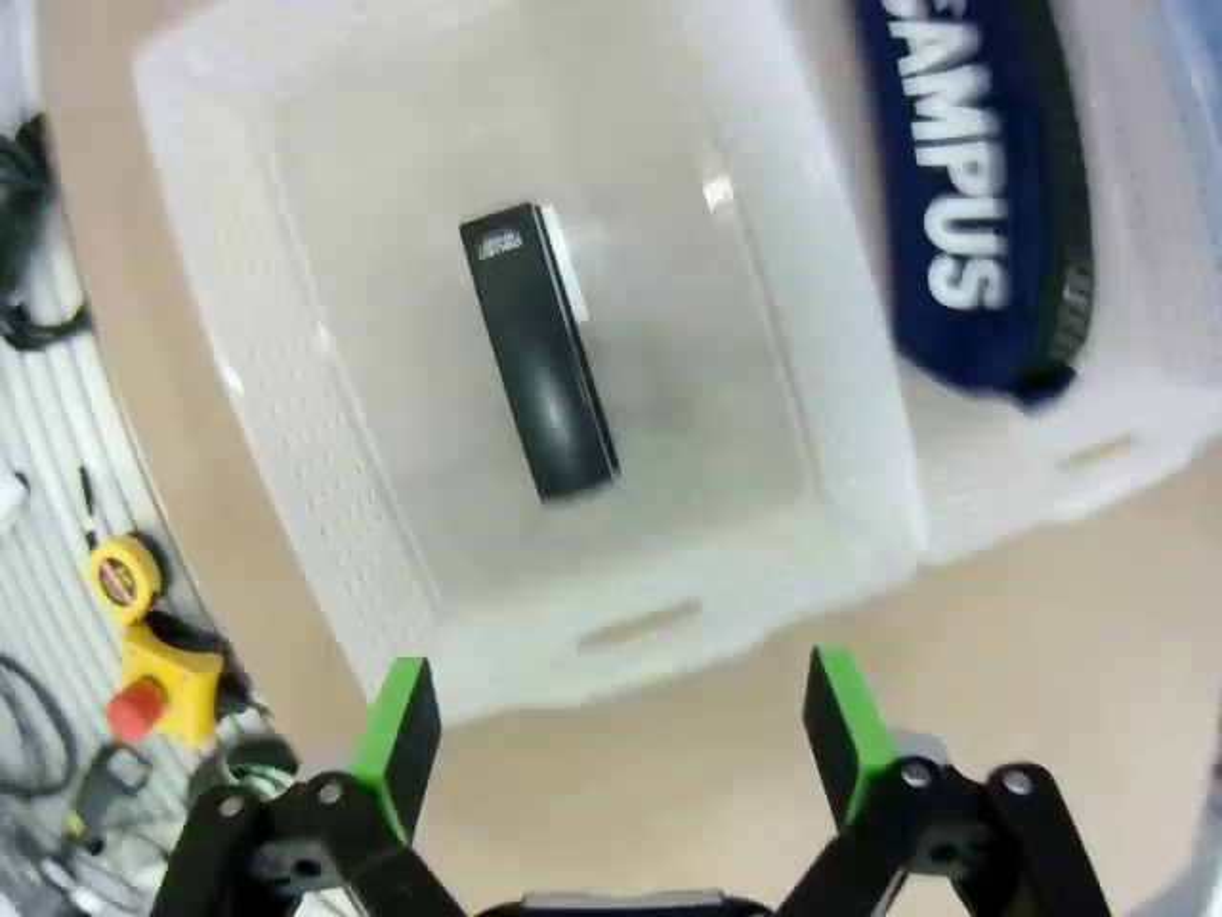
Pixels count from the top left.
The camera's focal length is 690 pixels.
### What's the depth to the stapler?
Roughly 24.8 cm

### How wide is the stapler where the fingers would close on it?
Roughly 3.2 cm

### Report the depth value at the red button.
Roughly 39.5 cm

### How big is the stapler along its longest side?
Roughly 10.8 cm

